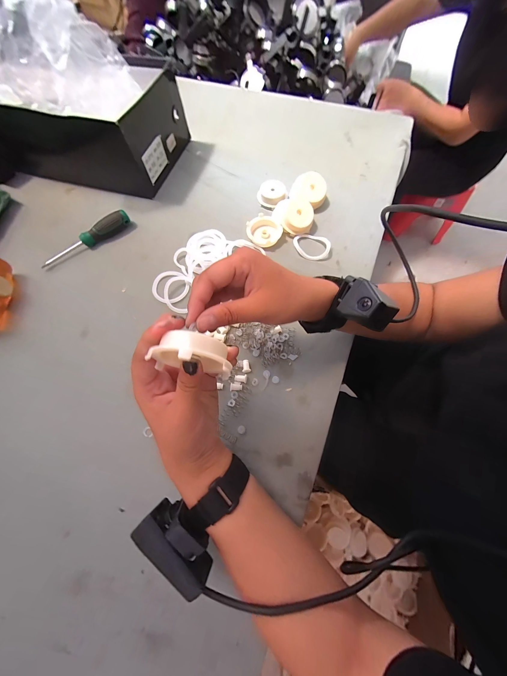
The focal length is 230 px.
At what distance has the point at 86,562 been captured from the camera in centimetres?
24.1

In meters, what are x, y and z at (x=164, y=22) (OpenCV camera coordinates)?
(-0.270, -0.957, 0.690)

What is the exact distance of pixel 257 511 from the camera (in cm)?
20.6

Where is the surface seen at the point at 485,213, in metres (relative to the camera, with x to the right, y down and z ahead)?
(1.404, -0.756, 1.377)

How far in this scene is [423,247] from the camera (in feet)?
4.01

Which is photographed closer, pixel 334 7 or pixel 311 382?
pixel 311 382

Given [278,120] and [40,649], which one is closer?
[40,649]

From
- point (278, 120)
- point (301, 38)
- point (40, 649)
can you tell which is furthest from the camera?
point (301, 38)

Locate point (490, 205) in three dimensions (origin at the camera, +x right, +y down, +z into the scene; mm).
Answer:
(1406, -783, 1346)

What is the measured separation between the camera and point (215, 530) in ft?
0.63

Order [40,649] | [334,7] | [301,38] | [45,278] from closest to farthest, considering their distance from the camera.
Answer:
[40,649] → [45,278] → [301,38] → [334,7]

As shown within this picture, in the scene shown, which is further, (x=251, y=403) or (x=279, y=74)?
(x=279, y=74)

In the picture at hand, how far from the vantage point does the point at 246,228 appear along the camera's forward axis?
0.38 meters

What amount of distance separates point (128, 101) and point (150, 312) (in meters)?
0.36

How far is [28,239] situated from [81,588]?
519mm

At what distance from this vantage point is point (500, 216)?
1.40 m

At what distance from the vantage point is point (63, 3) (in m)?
0.28

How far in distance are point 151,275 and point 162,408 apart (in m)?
0.27

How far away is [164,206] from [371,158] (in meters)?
0.42

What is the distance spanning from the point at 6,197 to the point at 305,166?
0.57m

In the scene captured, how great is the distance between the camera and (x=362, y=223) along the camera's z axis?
0.40 meters

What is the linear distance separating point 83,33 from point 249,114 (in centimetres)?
31.5

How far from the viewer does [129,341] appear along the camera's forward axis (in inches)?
12.96
